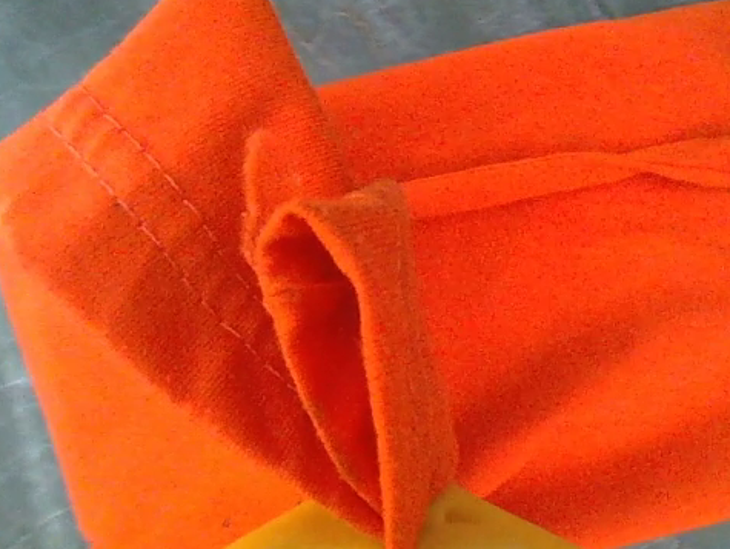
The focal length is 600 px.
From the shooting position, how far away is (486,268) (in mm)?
173

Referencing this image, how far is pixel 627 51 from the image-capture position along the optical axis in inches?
6.91

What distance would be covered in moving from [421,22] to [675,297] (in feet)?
0.366

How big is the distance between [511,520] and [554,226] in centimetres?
11.4

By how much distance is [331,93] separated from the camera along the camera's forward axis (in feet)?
0.561

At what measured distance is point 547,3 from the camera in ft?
0.591

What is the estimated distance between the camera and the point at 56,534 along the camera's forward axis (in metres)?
0.179

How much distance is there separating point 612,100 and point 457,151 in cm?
5.0

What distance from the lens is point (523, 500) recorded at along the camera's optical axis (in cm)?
17.2

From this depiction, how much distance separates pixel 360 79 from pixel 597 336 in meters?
0.101

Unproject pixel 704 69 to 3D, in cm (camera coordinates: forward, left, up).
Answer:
(17.6, -10.3, 6.2)

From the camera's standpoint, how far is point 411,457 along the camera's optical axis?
7.1 centimetres

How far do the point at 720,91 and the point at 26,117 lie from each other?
201 mm

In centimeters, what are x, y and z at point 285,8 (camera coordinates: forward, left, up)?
(17.5, 2.3, 7.6)

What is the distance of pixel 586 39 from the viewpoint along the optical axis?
0.175 meters

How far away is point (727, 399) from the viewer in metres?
0.175

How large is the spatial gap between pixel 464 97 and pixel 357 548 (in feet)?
0.439

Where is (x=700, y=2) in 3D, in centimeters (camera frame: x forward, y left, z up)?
(18.3, -10.5, 8.6)
